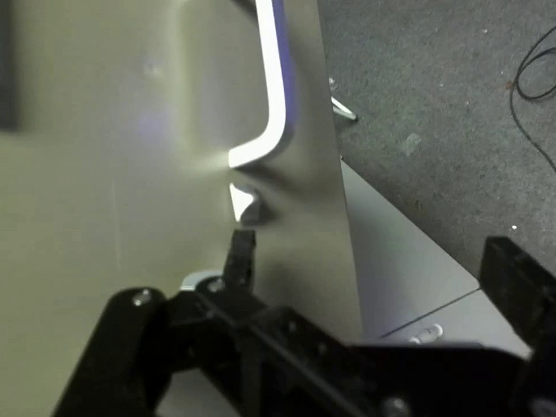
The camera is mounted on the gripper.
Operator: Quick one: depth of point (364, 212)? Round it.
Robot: Around 41 inches.
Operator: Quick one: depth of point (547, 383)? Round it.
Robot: Around 3 inches.
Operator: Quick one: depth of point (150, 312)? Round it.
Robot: Around 4 inches.
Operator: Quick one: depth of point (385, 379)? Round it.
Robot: Around 3 inches.
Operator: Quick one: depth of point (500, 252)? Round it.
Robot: Around 6 inches.
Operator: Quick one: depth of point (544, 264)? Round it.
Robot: Around 43 inches.
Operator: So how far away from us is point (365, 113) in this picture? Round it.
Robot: Point (365, 113) sits about 56 inches away.
